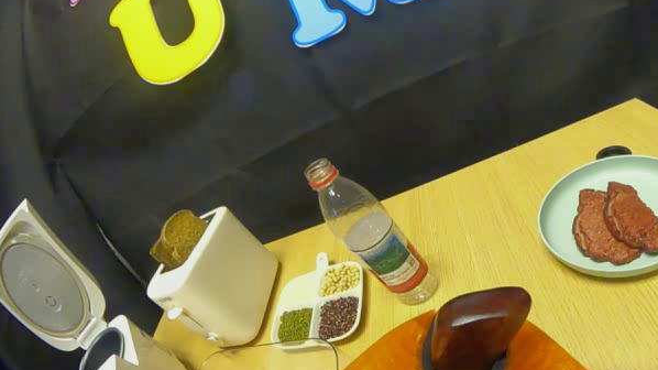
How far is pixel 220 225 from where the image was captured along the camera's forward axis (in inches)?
21.72

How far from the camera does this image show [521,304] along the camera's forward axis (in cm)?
9.1

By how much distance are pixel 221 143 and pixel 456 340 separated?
0.753 metres

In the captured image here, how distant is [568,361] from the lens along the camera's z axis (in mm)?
82

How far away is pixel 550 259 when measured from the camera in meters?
0.332

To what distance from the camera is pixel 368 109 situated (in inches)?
26.47

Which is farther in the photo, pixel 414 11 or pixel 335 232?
pixel 414 11

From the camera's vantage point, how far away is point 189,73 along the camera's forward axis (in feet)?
2.350

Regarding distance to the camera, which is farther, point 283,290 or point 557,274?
point 283,290

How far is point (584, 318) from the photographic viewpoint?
248mm

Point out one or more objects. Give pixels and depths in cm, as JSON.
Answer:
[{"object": "wooden spoon", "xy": [474, 338], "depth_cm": 9.2}]

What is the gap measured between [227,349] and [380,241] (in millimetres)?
408

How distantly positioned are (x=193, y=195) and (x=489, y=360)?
2.804ft

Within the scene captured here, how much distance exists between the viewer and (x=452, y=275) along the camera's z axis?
0.409 meters

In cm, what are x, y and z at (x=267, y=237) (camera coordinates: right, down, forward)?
(-15.8, 14.5, 87.3)

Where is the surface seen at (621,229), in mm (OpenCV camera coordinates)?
(290, 60, 267)

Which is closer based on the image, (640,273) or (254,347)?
(640,273)

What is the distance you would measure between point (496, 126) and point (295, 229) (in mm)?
523
